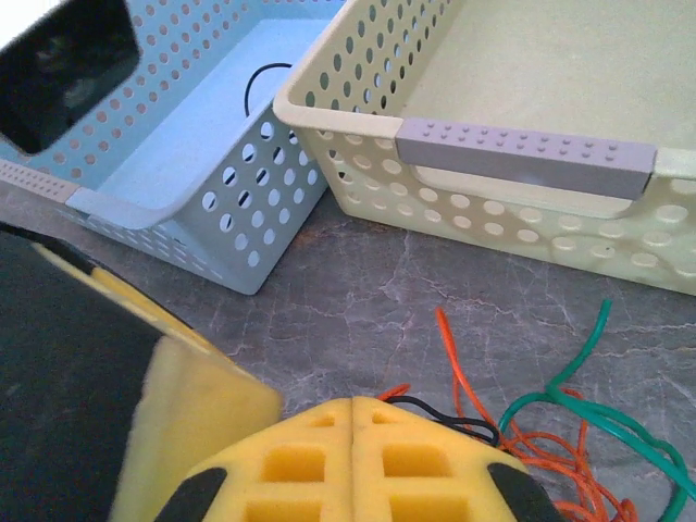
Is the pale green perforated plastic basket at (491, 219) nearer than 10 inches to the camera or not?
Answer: Yep.
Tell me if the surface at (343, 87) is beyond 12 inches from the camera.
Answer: Nope.
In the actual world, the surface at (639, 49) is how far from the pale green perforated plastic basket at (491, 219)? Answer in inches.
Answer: 7 inches.
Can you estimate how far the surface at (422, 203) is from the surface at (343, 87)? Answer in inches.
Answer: 3 inches.
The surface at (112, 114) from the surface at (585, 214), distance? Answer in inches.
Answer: 13 inches.
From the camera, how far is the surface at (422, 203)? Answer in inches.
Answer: 8 inches.
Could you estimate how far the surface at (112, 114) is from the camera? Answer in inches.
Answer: 13 inches.
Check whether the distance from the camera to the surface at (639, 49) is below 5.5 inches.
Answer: Nope.
